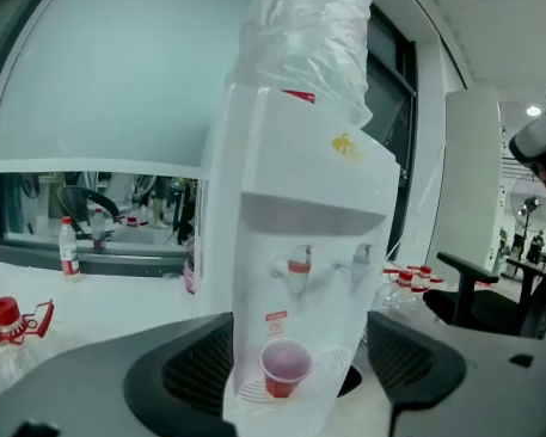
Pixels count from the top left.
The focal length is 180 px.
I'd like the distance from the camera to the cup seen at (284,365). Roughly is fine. 23 centimetres, roughly.
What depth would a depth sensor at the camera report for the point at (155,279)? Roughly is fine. I'd estimate 64 centimetres.
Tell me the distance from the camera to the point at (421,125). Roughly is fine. 110 centimetres, roughly.
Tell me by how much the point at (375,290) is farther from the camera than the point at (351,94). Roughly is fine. 4 centimetres.
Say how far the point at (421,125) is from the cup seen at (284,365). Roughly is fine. 179 centimetres or so.
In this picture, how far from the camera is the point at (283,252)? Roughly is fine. The depth is 23 centimetres.
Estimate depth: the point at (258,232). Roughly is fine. Depth: 21 centimetres.
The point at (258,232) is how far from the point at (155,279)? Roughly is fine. Estimated: 66 centimetres.
